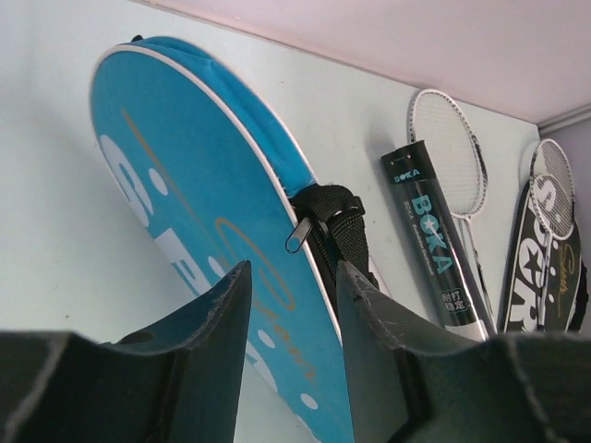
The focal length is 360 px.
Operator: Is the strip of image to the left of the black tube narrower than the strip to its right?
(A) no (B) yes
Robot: A
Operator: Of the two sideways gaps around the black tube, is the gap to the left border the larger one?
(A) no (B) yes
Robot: B
